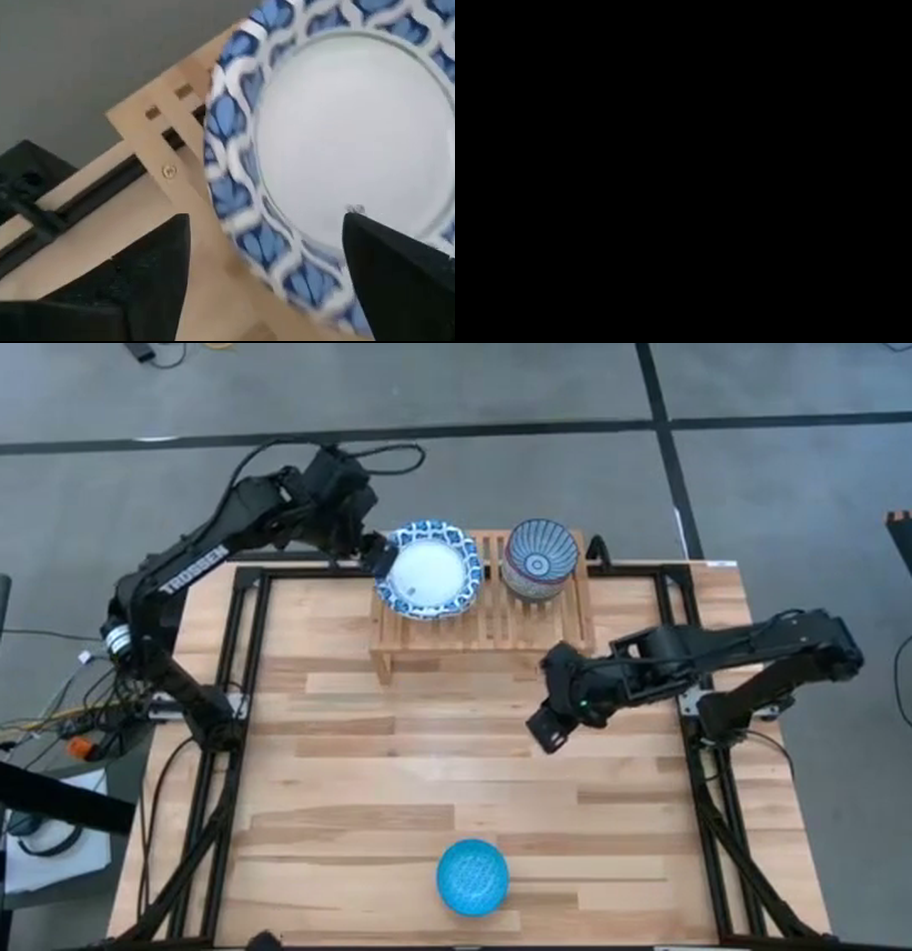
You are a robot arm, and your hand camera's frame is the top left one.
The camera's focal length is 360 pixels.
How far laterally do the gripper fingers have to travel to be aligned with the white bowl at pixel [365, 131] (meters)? Roughly 0.073 meters to the right for the white bowl at pixel [365, 131].
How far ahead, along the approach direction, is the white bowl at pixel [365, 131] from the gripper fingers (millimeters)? About 127 millimeters, forward only.
